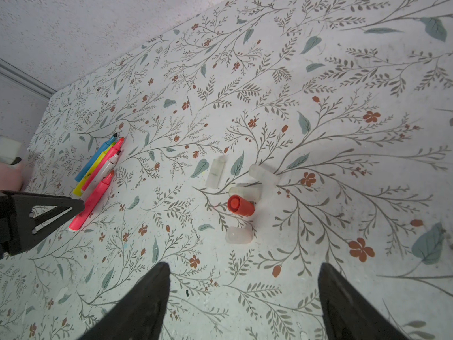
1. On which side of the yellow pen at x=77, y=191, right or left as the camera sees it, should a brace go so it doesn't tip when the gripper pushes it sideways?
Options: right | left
left
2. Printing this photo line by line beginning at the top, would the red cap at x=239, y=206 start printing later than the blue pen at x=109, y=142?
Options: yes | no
yes
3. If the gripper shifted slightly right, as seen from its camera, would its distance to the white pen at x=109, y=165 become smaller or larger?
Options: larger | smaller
larger
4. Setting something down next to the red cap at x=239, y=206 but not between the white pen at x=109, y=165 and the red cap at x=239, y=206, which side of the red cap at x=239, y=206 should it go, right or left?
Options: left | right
right
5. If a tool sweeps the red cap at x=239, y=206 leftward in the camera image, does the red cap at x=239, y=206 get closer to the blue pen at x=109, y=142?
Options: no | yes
yes
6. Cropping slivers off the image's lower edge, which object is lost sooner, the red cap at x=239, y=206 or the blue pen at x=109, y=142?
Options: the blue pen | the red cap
the red cap
